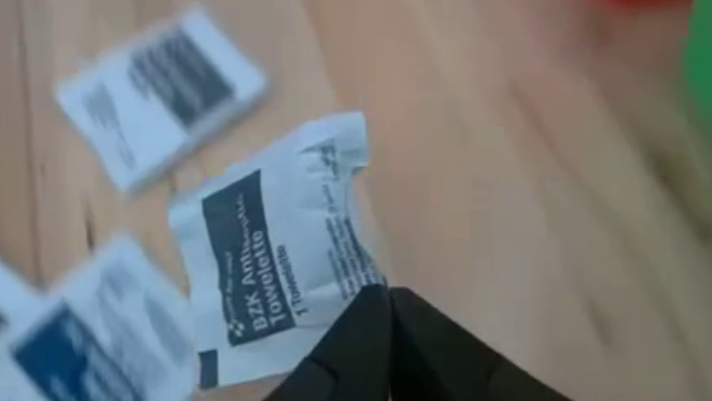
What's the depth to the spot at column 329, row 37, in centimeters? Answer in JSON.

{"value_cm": 18.5}

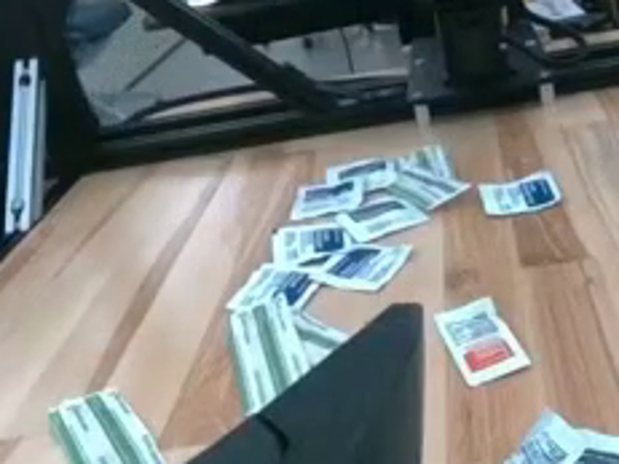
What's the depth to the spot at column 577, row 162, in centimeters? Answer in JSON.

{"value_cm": 58.4}

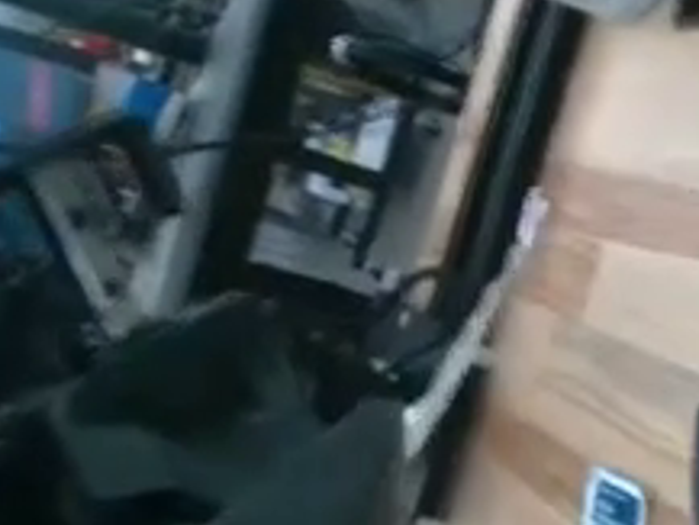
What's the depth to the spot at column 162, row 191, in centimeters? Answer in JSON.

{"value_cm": 28.7}

